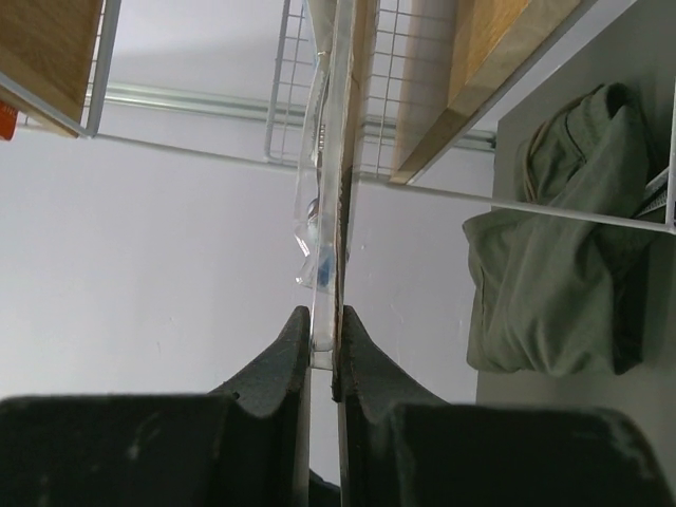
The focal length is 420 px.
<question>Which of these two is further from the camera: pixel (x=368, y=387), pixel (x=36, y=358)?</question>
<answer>pixel (x=36, y=358)</answer>
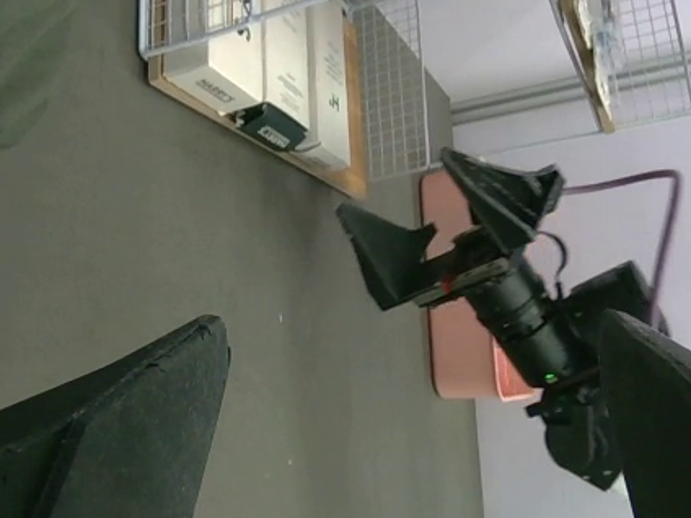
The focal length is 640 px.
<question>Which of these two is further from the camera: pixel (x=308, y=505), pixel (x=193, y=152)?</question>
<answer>pixel (x=308, y=505)</answer>
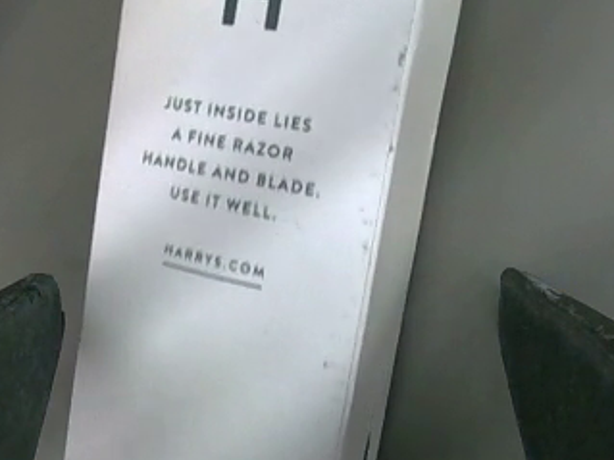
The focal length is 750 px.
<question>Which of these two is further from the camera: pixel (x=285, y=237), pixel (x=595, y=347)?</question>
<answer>pixel (x=285, y=237)</answer>
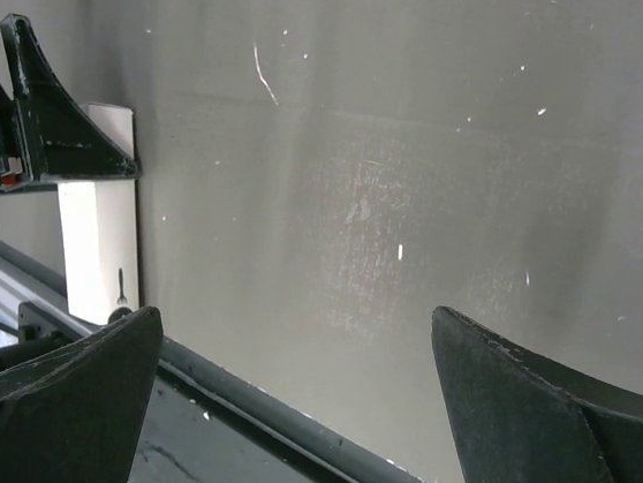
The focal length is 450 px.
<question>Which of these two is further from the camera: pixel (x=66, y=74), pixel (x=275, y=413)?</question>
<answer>pixel (x=66, y=74)</answer>
